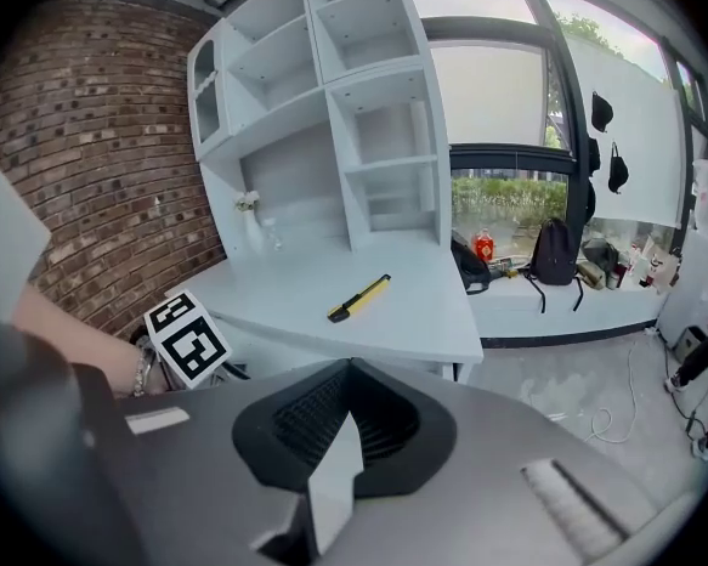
How much larger is the depth of pixel column 464, row 231 than that of pixel column 362, row 231?
Approximately 16.9 inches
So how far away from us is pixel column 400, row 236 in this picture?
Approximately 25.2 inches
Is the separation between pixel column 217, row 185 and the camera under 62 inches? True or false?
True
Tell me the distance from the viewpoint to pixel column 405, row 153.
Approximately 24.9 inches
Find the distance between pixel column 441, row 215 and the camera.
Approximately 17.2 inches
Estimate the camera's range to pixel column 244, row 153.
Approximately 28.9 inches
